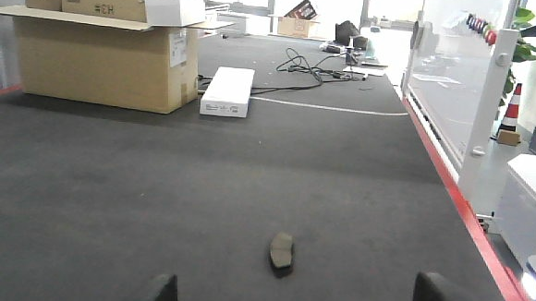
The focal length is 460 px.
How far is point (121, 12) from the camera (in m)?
1.255
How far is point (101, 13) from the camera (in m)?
1.265
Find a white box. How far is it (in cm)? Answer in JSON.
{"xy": [167, 9], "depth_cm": 115.1}
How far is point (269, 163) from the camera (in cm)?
105.2
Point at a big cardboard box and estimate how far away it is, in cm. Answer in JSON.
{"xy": [136, 69], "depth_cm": 128.1}
